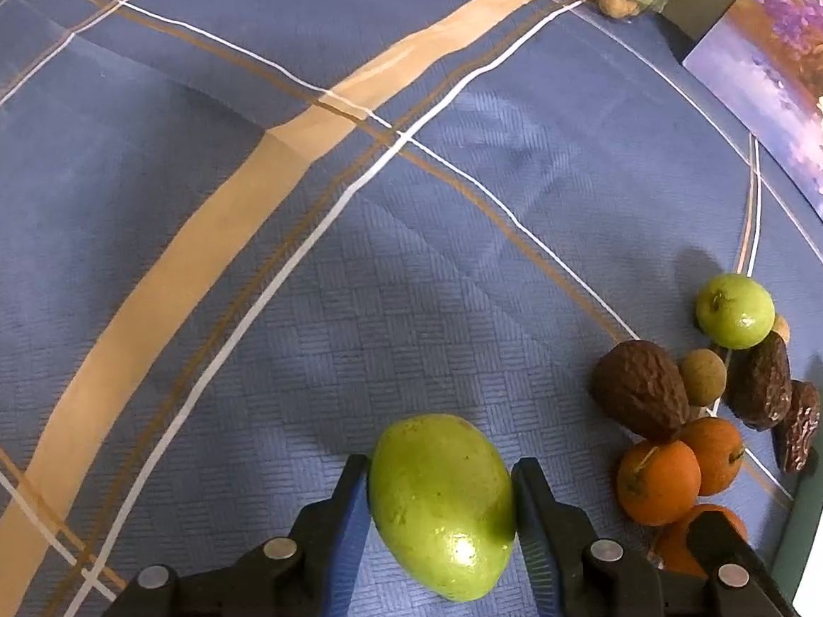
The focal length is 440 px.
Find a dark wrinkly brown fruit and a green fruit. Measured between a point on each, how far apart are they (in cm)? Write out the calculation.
Dark wrinkly brown fruit: pixel (636, 383), depth ~ 14.7 cm
Green fruit: pixel (439, 491), depth ~ 9.7 cm
Offset across the image ~ 7.5 cm
Depth offset = 14.7 - 9.7 = 5.0 cm
Distance = sqrt(offset across the image**2 + depth offset**2) = sqrt(7.5**2 + 5.0**2) = 9.0 cm
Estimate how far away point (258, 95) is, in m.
0.161
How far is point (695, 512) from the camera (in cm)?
14.7
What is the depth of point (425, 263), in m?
0.163
